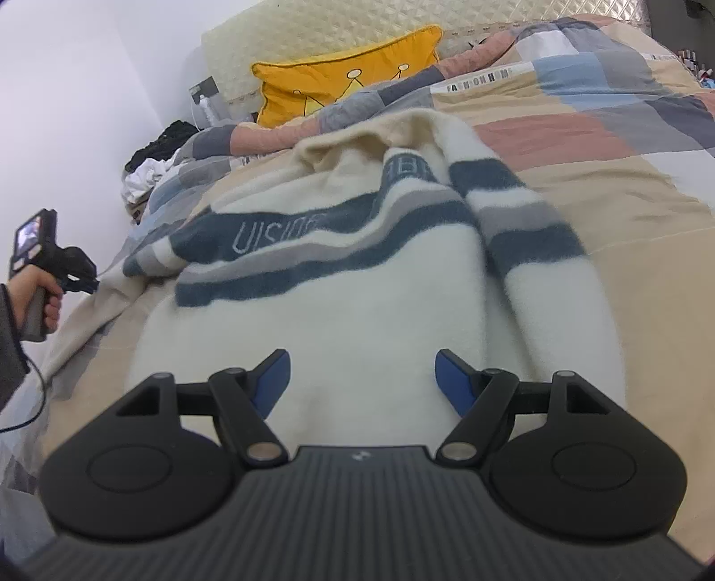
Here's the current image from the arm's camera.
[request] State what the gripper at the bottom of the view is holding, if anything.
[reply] The gripper doesn't appear to be holding anything.
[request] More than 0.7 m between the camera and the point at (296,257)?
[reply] no
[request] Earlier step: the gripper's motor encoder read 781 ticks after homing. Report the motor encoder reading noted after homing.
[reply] The motor encoder read 781 ticks after homing.
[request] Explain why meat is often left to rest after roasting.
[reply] Resting lets the juices settle back through the meat, so less runs out when it is sliced.
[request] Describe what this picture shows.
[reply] A striped, cream-colored garment lies spread on a bed with a patchwork cover, with a black gripper in the foreground and a hand holding a black device at the left.
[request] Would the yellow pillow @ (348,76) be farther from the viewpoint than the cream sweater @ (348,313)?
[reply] yes
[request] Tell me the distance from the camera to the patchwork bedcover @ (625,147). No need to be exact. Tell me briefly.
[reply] The camera is 0.33 m from the patchwork bedcover @ (625,147).
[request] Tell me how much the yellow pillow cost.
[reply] I can't tell what the yellow pillow cost from a photo.
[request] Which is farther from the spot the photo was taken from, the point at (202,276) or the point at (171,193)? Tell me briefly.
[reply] The point at (171,193) is the farther one.
